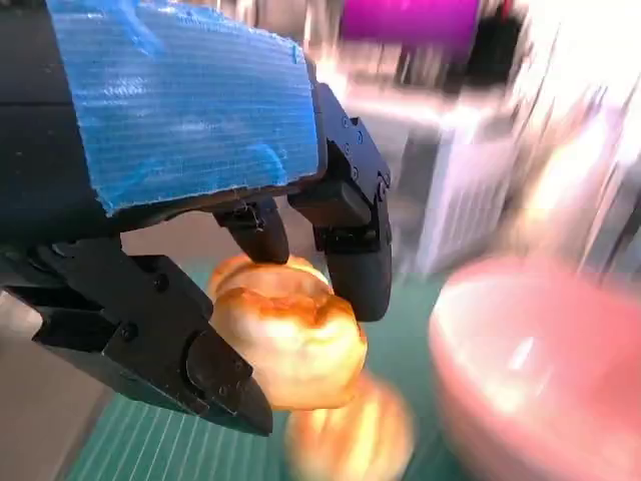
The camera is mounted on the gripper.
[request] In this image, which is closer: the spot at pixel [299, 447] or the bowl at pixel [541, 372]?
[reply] The spot at pixel [299, 447].
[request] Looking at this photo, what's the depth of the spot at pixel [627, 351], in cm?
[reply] 29.0 cm.
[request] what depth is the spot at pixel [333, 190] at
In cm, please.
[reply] 12.0 cm.
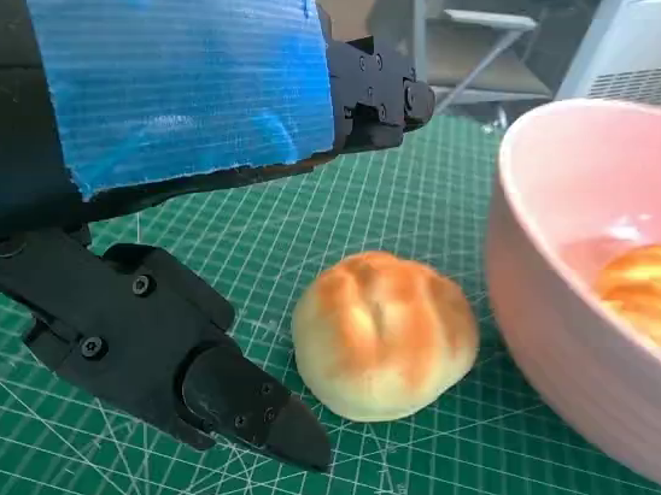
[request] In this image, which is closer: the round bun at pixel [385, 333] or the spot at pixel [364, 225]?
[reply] The round bun at pixel [385, 333].
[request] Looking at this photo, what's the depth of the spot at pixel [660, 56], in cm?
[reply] 148.9 cm.
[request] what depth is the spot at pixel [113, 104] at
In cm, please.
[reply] 5.6 cm.
